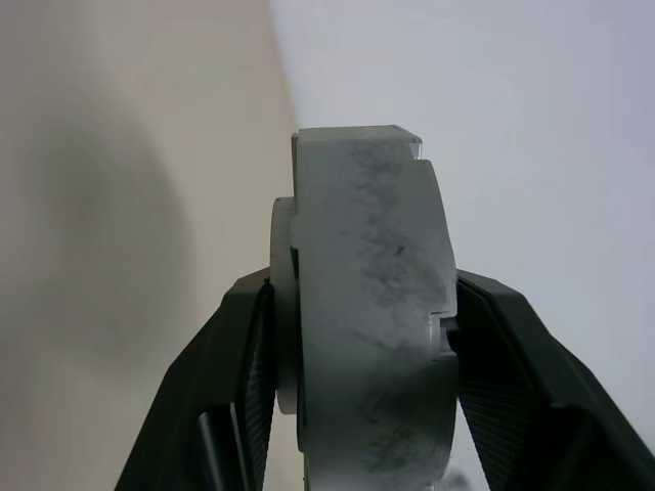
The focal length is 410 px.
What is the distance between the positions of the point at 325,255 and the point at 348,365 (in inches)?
0.78

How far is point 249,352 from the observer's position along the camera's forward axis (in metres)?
0.066

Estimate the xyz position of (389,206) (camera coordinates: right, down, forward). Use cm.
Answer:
(1.2, -0.8, 7.9)

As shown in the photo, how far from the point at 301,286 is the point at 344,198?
0.066 feet

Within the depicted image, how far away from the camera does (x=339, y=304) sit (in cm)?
7.0

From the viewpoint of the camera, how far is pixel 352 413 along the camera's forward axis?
7.1 centimetres

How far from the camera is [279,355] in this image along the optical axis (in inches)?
3.16

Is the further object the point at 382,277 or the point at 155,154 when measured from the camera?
the point at 155,154

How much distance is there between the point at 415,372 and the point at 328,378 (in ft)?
0.050

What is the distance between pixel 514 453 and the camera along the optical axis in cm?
6.4

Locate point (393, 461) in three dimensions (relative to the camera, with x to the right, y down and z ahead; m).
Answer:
(0.012, 0.040, 0.074)

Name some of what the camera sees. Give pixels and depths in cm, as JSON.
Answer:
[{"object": "housing", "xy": [368, 318], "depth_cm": 7.0}]

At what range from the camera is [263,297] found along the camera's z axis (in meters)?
0.078

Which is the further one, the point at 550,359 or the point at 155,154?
the point at 155,154

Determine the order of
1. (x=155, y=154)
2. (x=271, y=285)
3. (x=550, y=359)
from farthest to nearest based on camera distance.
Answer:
(x=155, y=154) > (x=271, y=285) > (x=550, y=359)

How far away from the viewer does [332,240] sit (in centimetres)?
7.5

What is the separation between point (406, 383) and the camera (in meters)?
0.070
